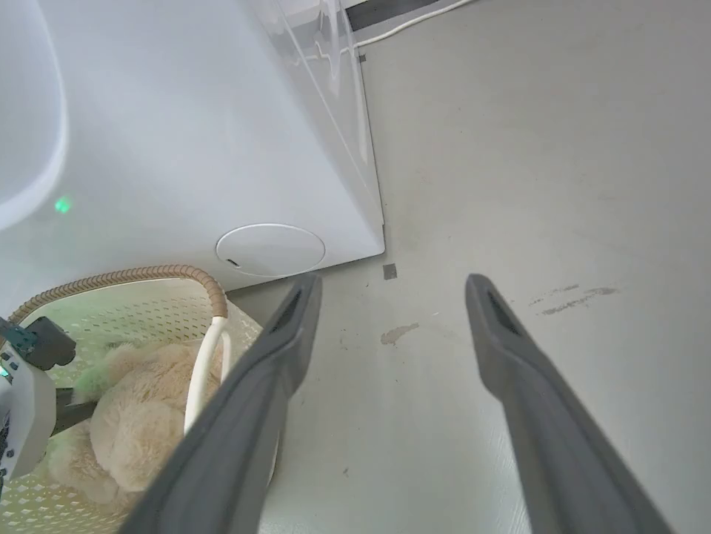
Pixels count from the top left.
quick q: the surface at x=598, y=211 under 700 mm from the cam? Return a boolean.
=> true
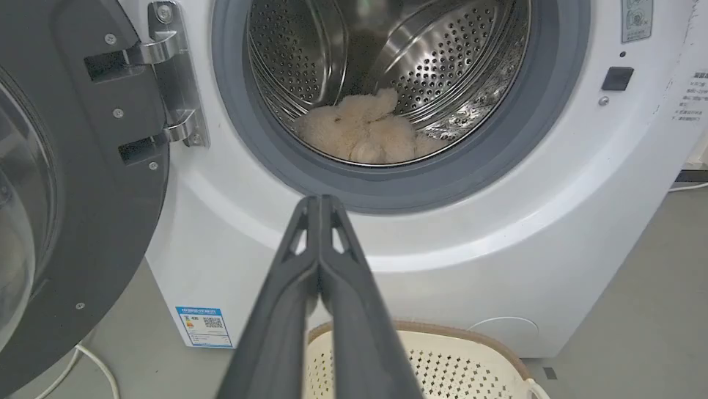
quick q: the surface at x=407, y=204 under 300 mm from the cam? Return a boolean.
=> false
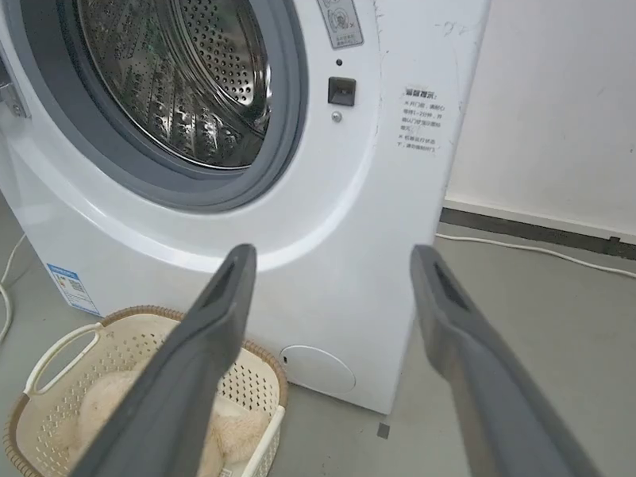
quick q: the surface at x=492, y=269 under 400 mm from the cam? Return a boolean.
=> false
